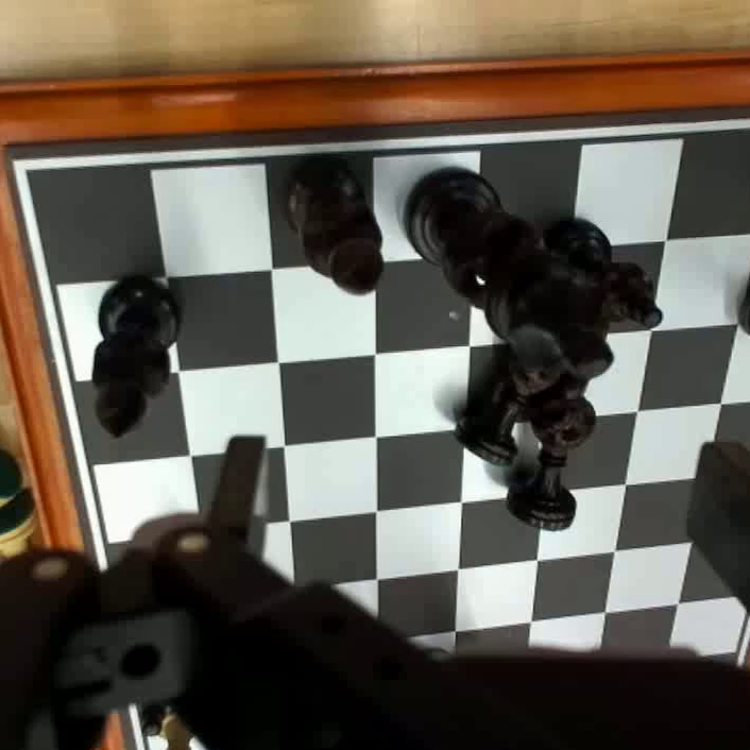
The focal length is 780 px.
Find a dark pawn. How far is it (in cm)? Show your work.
Position in the image: (331, 219)
Edge pixels: (301, 241), (371, 211)
Size in pixels = sqrt((371 - 301)**2 + (241 - 211)**2) = 76 px
True size ~ 2.3 cm
Distance from the camera = focal length * true size / size in pixels = 780 * 2.3 / 76 = 23.6 cm
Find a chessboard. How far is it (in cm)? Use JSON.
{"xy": [326, 370], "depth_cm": 31.8}
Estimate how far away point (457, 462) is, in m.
0.348
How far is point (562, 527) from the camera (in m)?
0.346
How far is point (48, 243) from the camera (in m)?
0.279
